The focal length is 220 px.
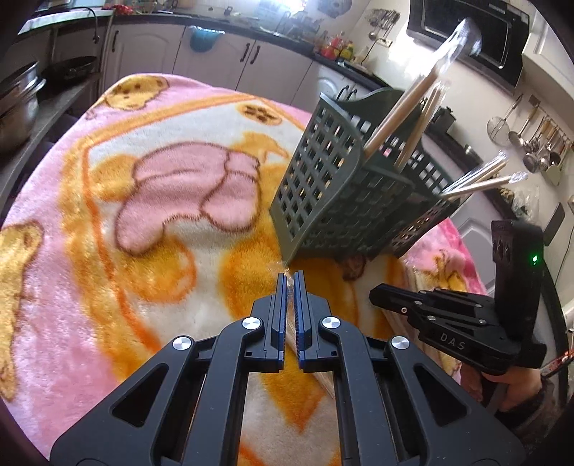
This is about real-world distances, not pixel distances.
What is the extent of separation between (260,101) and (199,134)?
0.25m

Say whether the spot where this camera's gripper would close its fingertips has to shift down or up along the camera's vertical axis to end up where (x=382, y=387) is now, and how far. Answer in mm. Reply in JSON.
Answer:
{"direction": "down", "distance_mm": 20}

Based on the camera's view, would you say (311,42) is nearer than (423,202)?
No

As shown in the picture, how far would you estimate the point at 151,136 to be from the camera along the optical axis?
22.0cm

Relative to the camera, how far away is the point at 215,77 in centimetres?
101.4

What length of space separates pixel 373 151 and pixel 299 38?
5.787 feet

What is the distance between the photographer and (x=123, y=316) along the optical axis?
104mm

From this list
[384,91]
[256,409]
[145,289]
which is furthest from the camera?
[384,91]

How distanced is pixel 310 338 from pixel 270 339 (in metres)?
0.01

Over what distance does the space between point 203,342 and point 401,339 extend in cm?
7.3

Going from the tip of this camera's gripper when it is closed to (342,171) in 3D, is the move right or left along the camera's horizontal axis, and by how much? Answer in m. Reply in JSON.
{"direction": "right", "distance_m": 0.033}

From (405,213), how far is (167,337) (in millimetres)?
212

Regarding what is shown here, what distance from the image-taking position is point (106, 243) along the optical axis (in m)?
0.12

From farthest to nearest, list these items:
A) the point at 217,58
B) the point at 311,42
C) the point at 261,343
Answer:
the point at 311,42 > the point at 217,58 > the point at 261,343

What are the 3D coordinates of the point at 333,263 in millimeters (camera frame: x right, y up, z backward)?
(46, -34, -209)

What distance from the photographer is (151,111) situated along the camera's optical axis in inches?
10.02

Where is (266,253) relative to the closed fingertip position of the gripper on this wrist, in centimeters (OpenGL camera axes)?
(-1.7, 1.4, -5.5)

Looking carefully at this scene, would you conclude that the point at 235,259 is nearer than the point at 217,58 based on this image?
Yes

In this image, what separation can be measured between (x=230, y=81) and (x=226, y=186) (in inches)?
48.21

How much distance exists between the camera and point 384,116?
0.17 meters

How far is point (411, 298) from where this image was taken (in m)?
0.16

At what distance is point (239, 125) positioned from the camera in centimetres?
31.5

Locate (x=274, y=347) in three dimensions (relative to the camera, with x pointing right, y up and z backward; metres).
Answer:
(-0.004, -0.042, -0.071)

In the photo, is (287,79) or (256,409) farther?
(287,79)

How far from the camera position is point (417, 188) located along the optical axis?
0.18 meters

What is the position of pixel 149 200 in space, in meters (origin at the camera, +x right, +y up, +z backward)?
(-0.119, 0.024, -0.164)

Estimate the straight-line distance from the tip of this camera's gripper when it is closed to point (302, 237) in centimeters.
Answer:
4.5
